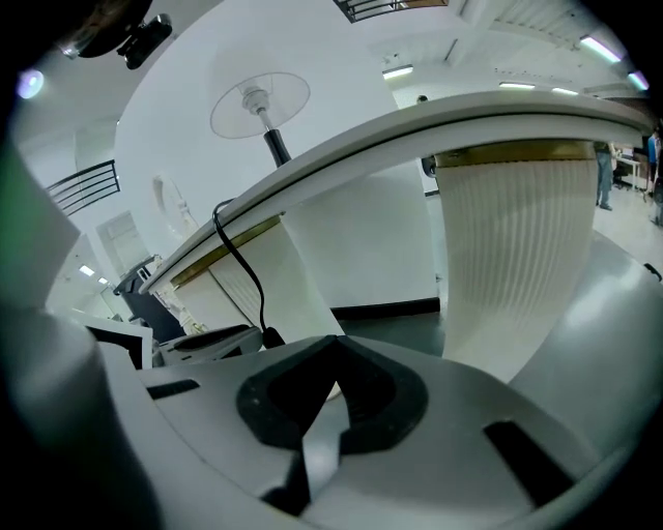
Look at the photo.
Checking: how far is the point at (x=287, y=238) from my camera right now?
around 18.3 in
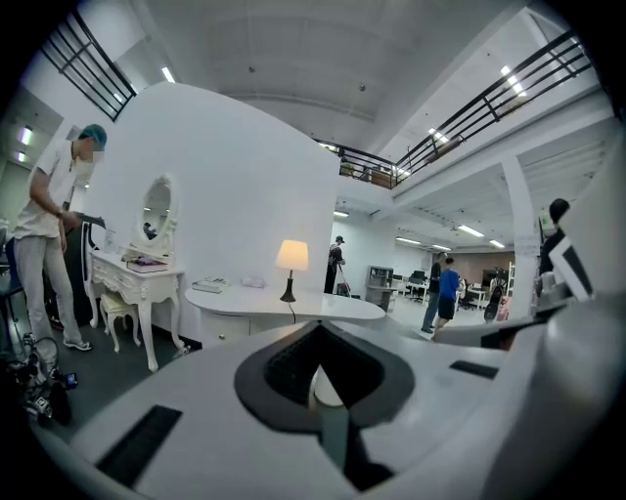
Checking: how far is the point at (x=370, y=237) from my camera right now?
around 171.7 in
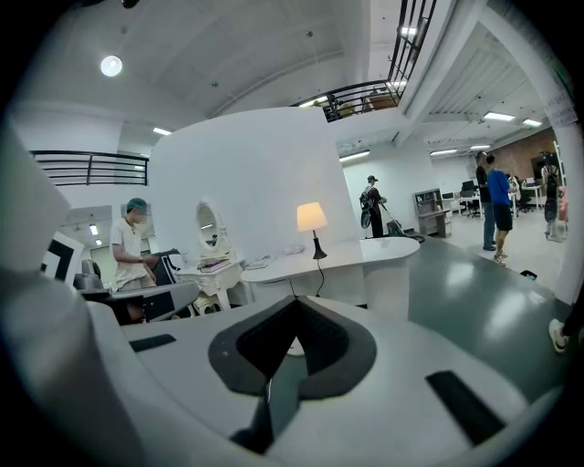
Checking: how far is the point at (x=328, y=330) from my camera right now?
around 2.8 in
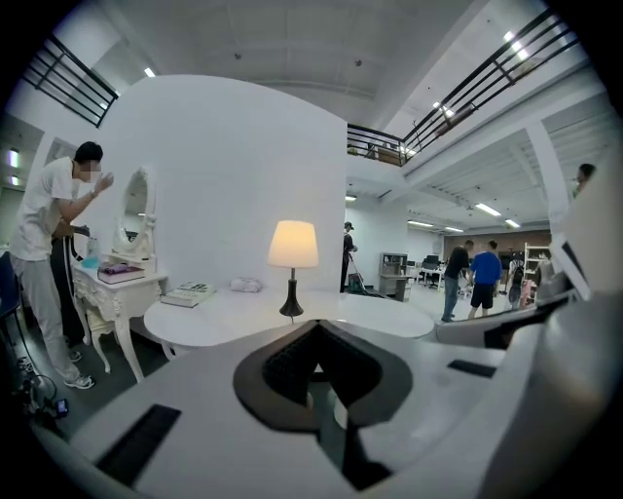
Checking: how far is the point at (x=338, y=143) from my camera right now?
around 37.0 in
